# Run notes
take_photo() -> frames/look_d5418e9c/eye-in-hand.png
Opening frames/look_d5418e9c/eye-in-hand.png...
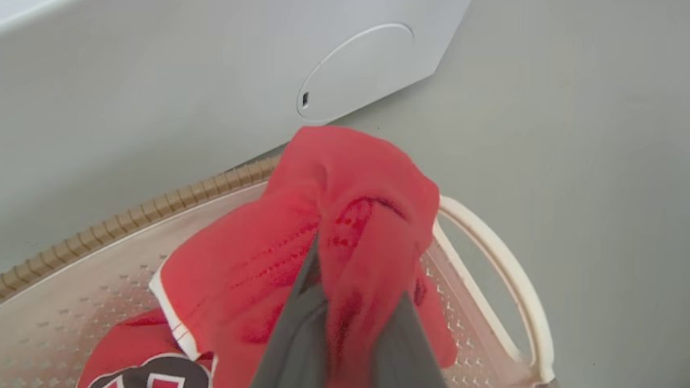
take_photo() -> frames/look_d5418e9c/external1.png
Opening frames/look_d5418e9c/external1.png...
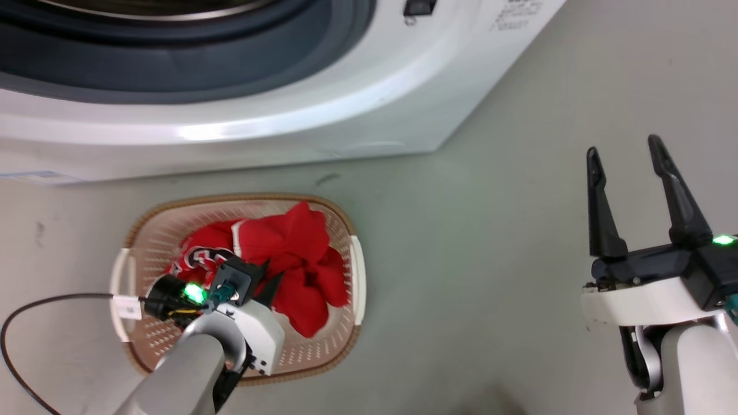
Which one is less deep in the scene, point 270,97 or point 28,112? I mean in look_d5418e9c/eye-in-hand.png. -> point 28,112
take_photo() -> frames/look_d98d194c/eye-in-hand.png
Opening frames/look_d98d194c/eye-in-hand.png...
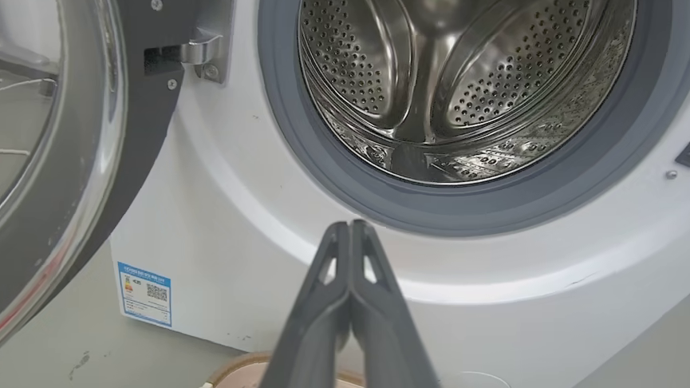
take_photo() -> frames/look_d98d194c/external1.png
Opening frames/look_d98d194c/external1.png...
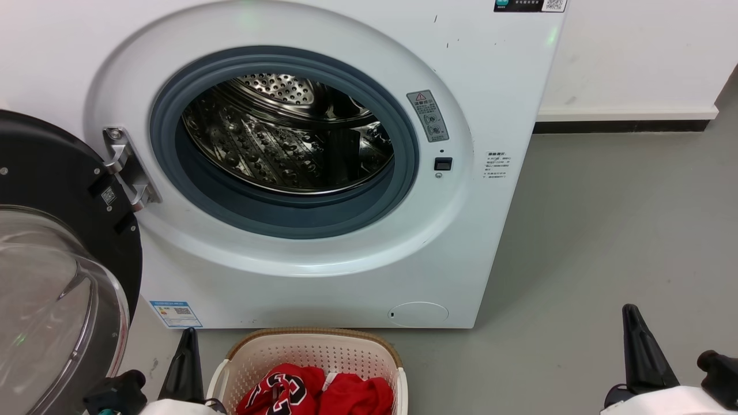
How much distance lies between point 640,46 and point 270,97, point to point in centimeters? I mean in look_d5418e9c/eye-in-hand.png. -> ~48.4 cm
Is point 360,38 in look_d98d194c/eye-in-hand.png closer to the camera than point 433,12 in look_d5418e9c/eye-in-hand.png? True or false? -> false
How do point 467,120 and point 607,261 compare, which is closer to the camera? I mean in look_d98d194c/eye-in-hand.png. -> point 607,261
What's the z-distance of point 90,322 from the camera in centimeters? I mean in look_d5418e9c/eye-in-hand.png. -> ~26.0 cm
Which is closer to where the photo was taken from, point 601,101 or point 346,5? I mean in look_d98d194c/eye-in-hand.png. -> point 601,101
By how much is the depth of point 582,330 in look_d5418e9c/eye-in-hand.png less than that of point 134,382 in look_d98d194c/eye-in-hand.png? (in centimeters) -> 15.4 cm
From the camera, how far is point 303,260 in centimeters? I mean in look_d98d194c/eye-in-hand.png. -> ~43.4 cm
